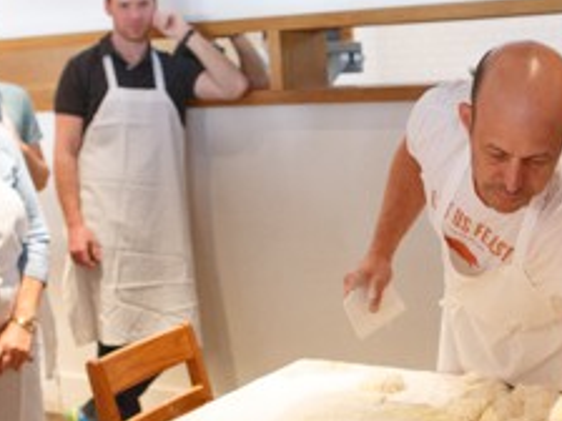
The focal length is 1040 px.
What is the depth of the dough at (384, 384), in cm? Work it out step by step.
Edge pixels: (361, 386), (405, 383)
True size ≈ 8.9 cm
Apparent size = √((405 - 361)² + (386 - 383)²) = 44 px
Distance = focal length × true size / apparent size = 1040 × 8.9 / 44 = 210.4 cm
